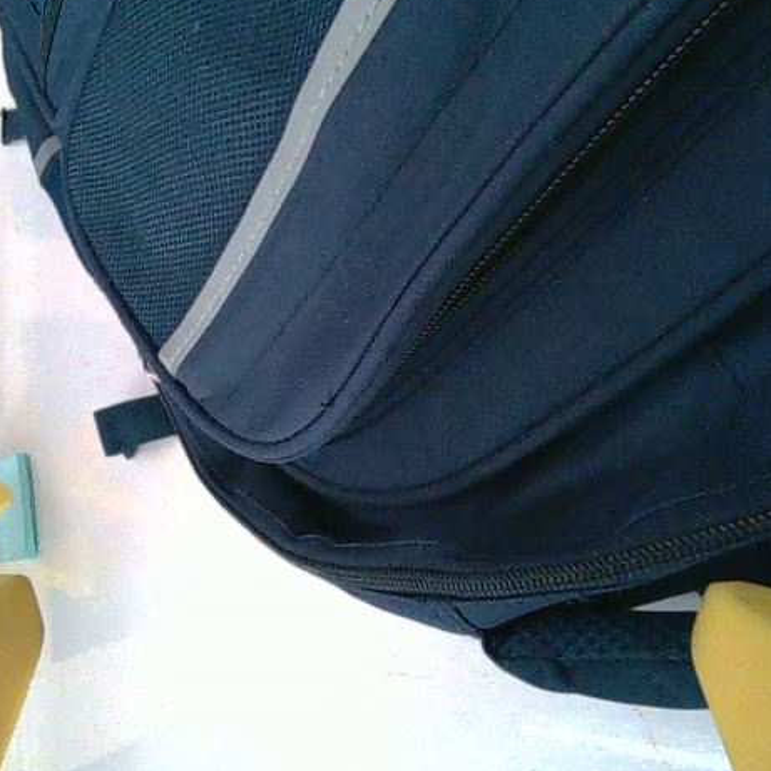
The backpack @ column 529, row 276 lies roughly 0.087 metres from the fingertips.
